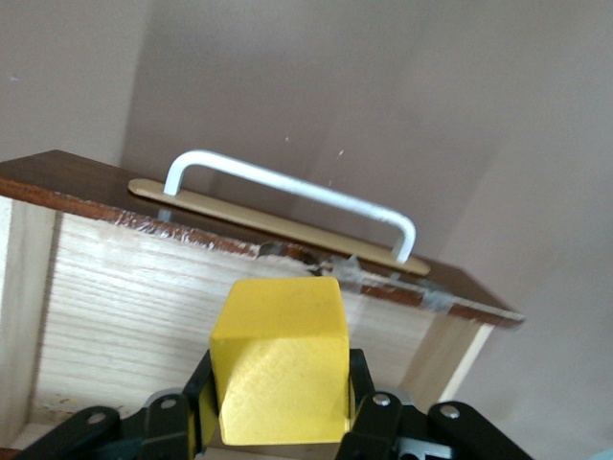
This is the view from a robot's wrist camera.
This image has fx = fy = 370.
1. How far away does the point at (245, 336) sit from the point where this was shot? (in centimetres) Just the number.
12.3
2. From where the camera stands, is the point at (558, 136) or the point at (95, 65) closer?
point at (95, 65)
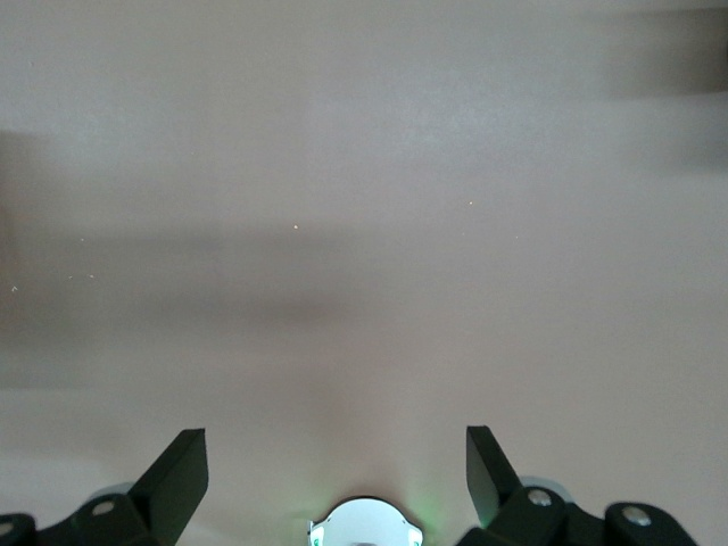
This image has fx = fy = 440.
3. How far away does the point at (346, 510) sit from the point where this was shot? (in centimetres) Just the number.
71.5
4. From where the camera stands, is the point at (201, 274) or the point at (280, 520) closer?
point at (201, 274)
